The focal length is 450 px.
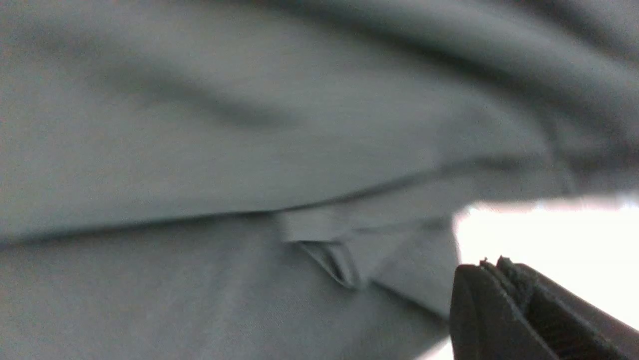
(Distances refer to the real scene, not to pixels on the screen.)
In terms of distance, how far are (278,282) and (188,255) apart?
1.70 inches

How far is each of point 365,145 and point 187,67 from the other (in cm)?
8.8

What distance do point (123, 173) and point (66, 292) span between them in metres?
0.058

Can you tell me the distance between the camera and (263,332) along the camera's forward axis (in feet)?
0.698

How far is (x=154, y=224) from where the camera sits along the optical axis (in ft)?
0.668

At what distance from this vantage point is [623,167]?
228 millimetres

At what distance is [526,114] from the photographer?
0.221 m

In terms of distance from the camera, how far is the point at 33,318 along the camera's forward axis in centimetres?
20.0

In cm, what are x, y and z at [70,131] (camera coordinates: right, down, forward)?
(-11.0, -2.4, 19.9)

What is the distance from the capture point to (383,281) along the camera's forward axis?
218 mm

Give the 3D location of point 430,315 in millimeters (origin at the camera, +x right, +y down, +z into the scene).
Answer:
(54, 64, 223)

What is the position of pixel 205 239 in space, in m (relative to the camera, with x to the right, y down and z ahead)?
(-0.053, 0.025, 0.208)

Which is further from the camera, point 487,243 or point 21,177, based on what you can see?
point 487,243

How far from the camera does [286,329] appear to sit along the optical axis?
214 mm

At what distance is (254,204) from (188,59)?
0.234 feet

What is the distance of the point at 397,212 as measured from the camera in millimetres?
217

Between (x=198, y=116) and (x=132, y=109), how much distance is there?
2.9 cm

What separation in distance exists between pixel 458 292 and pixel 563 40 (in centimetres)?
16.3

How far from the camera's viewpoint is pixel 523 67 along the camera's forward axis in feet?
0.699
